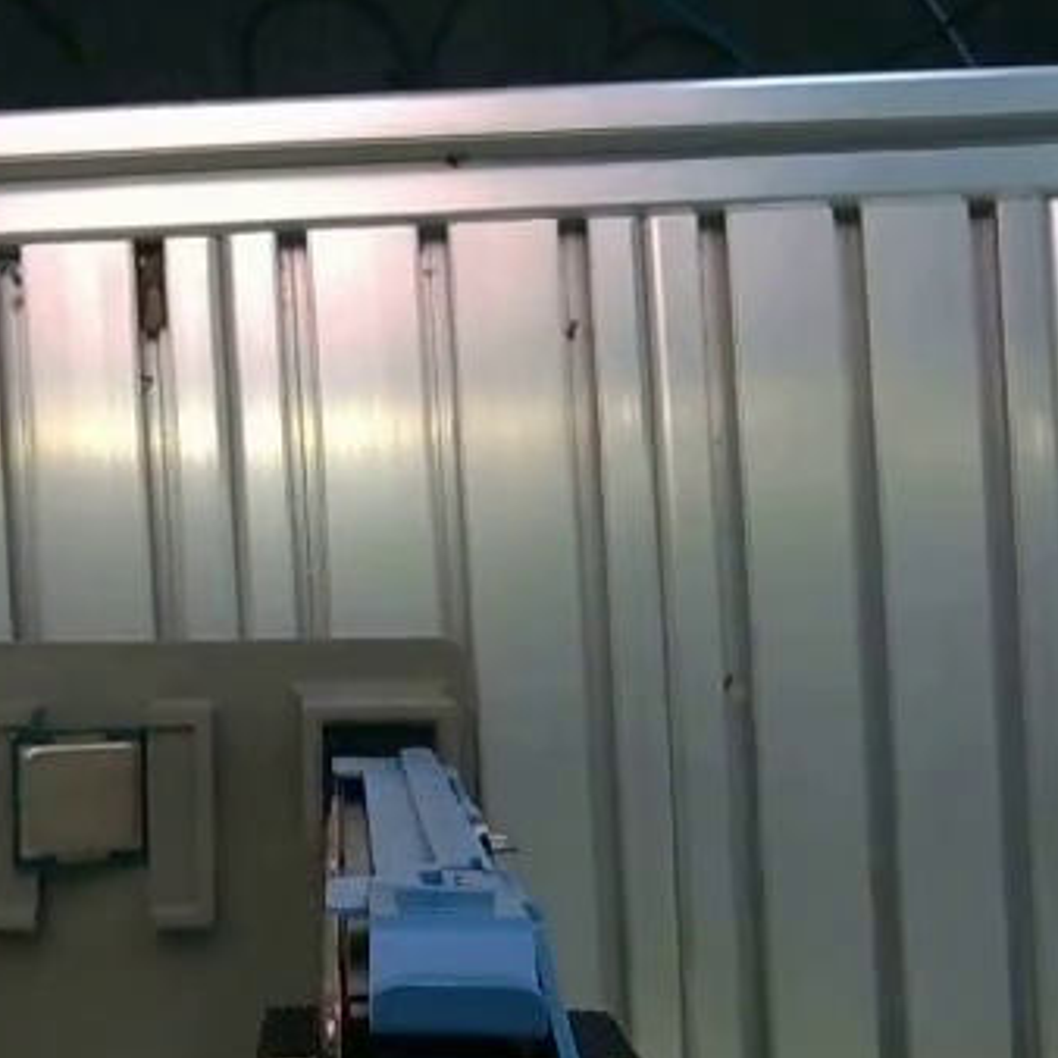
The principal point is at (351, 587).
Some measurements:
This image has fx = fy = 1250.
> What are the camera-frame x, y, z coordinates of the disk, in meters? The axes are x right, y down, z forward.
(0.010, 0.037, 0.146)
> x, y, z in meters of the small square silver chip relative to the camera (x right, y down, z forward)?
(-0.072, 0.056, 0.331)
